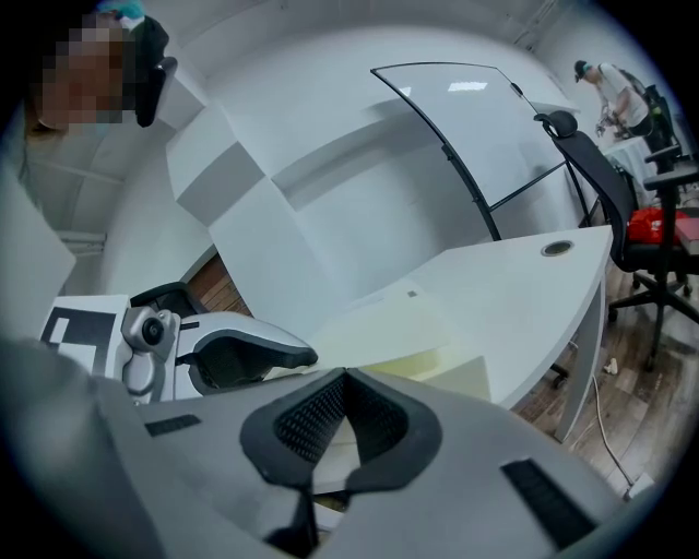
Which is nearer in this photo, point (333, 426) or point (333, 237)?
point (333, 426)

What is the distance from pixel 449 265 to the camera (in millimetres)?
462

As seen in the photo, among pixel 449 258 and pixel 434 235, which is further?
pixel 434 235

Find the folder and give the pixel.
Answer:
[404,326]

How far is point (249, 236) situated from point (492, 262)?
2.828ft

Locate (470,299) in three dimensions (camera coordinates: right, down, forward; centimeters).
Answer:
(20.3, 2.7, 24.2)

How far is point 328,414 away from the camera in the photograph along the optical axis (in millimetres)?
80

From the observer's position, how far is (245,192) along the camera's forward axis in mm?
634

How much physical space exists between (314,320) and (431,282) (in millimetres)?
494

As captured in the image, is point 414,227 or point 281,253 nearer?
point 281,253

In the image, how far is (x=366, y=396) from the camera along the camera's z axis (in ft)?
0.269

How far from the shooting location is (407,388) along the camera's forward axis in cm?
7.7

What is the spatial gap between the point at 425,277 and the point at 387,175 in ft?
2.087

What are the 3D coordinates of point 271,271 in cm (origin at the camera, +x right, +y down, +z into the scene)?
(-33.9, -5.3, 67.4)

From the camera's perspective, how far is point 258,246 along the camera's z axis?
663 mm

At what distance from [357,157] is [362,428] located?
3.420ft

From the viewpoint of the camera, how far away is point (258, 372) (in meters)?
0.127

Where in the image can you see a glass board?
(469, 120)

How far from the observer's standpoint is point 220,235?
2.155 feet
